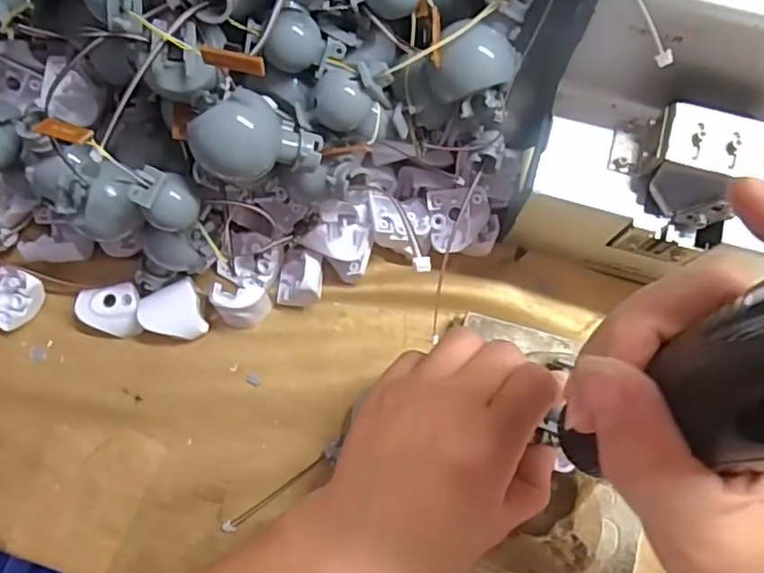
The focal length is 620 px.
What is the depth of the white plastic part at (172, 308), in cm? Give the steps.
Edge pixels: (138, 322), (199, 298)
Physical size ≈ 3.5 cm
Apparent size = √((199 − 138)² + (322 − 298)²) = 66 px
Depth = focal length × physical size ÷ apparent size = 620 × 3.5 ÷ 66 = 32.9 cm
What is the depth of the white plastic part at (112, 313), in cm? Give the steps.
Edge pixels: (73, 309), (136, 309)
Physical size ≈ 3.3 cm
Apparent size = 136 − 73 = 63 px
Depth = focal length × physical size ÷ apparent size = 620 × 3.3 ÷ 63 = 32.5 cm
